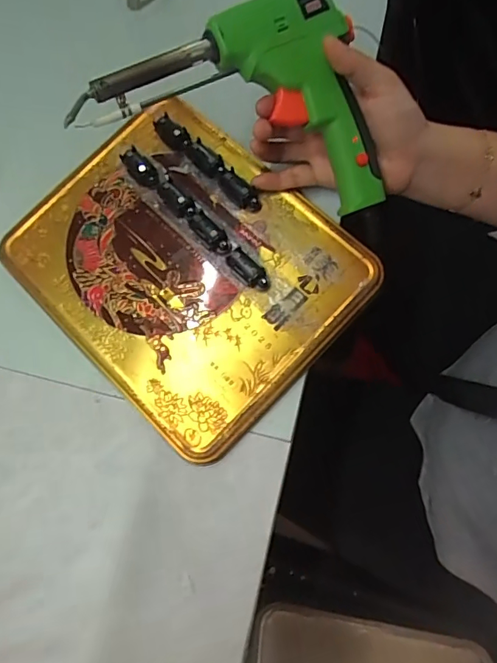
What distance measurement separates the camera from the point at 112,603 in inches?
12.67

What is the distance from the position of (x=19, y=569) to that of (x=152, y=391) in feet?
0.492

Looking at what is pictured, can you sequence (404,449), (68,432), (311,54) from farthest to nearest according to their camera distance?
(404,449) > (68,432) > (311,54)

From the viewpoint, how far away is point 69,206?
1.251 feet

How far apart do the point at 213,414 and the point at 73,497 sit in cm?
11.4

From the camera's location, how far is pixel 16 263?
371 mm

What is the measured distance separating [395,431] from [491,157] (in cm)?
27.6

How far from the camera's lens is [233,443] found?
331 millimetres

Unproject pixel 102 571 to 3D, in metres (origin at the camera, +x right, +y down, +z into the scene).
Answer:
(-0.098, 0.161, 0.326)

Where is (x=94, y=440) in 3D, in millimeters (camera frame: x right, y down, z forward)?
(-110, 78, 347)

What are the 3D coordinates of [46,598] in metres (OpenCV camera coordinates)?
(-0.135, 0.178, 0.324)

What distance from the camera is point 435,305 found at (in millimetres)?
604

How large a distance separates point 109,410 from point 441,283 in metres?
0.431

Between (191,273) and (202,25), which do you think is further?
(202,25)

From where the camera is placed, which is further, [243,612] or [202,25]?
[202,25]

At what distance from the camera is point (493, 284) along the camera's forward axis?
59.9 cm

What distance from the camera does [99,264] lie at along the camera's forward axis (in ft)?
1.195

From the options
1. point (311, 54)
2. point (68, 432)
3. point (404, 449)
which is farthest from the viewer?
point (404, 449)

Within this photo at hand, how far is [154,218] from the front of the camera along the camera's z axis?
370 millimetres

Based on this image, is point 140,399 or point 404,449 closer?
point 140,399

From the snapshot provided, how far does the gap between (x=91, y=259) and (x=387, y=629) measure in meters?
0.719

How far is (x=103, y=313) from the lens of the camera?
1.167 ft
